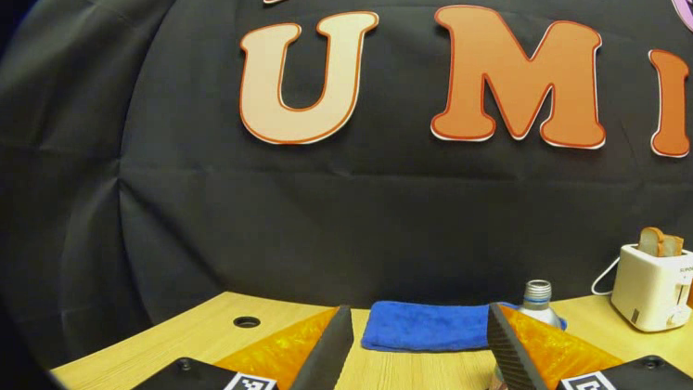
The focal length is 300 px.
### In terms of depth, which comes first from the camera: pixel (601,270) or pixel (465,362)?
pixel (465,362)

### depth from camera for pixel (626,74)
0.371 m

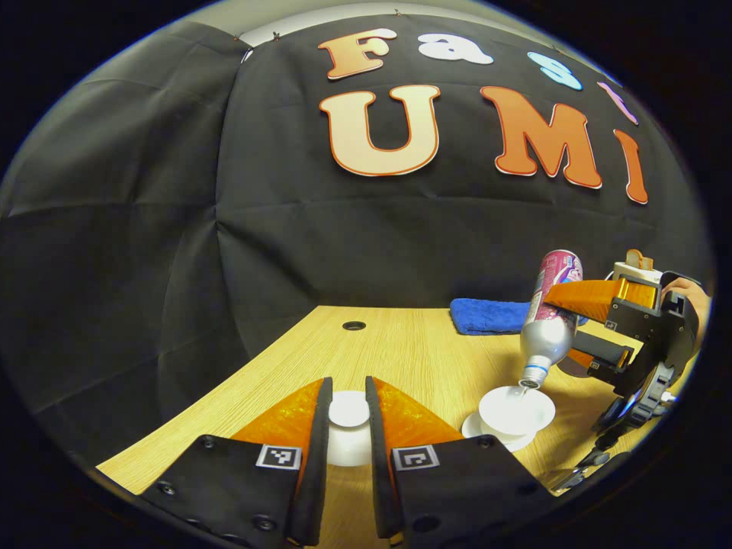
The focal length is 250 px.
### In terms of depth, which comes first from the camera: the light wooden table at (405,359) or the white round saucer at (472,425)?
the white round saucer

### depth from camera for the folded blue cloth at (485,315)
0.562 m

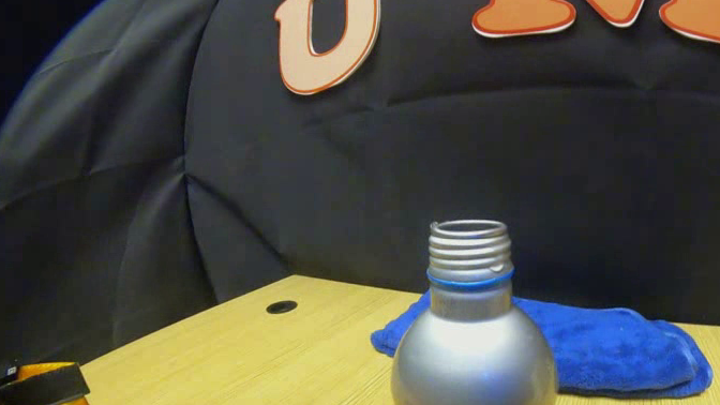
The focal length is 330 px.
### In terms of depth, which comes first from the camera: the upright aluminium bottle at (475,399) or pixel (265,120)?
the upright aluminium bottle at (475,399)

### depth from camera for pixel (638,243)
0.243 m

